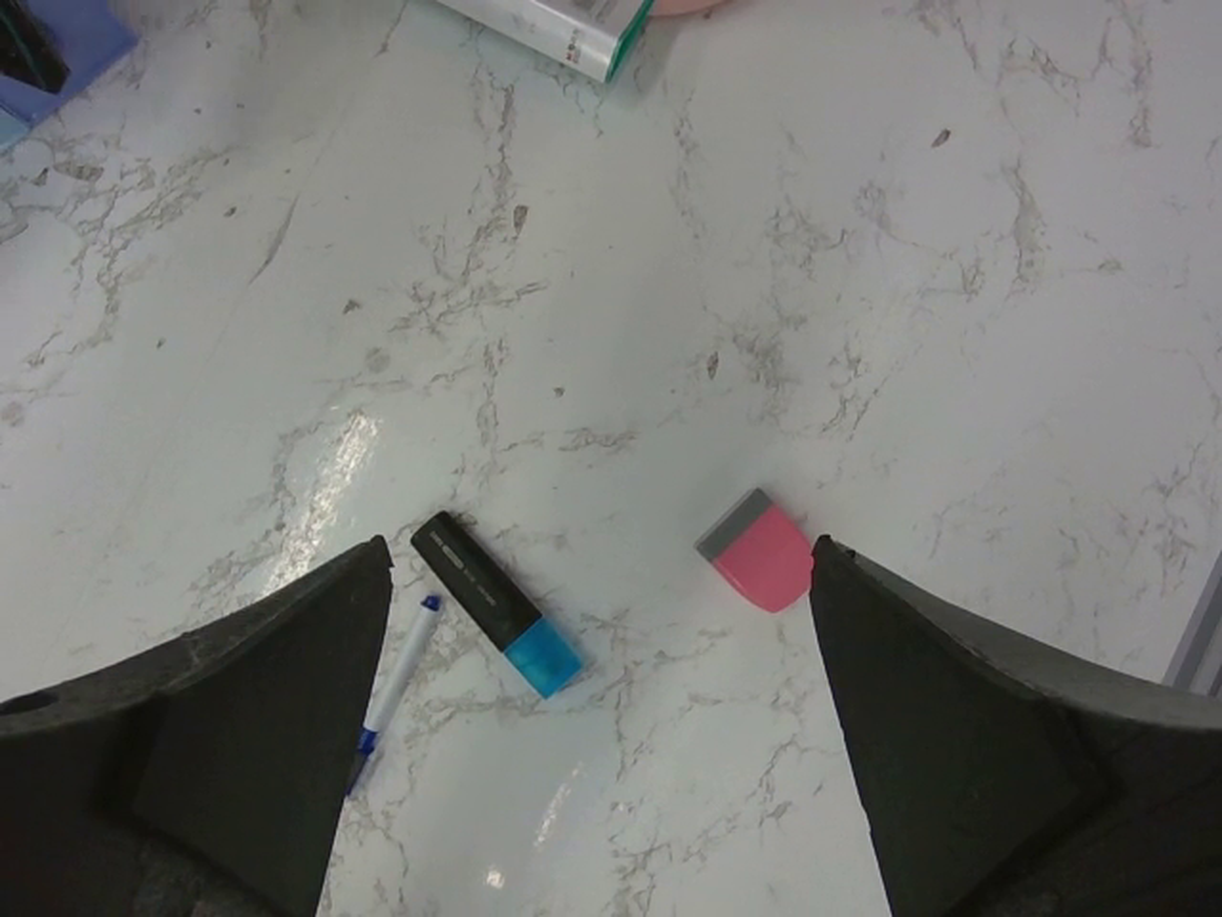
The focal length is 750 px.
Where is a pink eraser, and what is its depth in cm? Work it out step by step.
Position in the image: (757, 545)
Endpoints: (733, 586), (795, 524)
Apparent size = √((795 − 733)² + (586 − 524)²) = 88 px
Real size ≈ 4.3 cm
Distance from the camera = focal length × real size / apparent size = 750 × 4.3 / 88 = 36.6 cm
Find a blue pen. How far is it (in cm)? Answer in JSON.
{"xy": [430, 610], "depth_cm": 37.4}
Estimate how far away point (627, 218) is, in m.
0.40
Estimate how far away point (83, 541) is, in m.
0.38
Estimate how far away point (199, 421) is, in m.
0.39
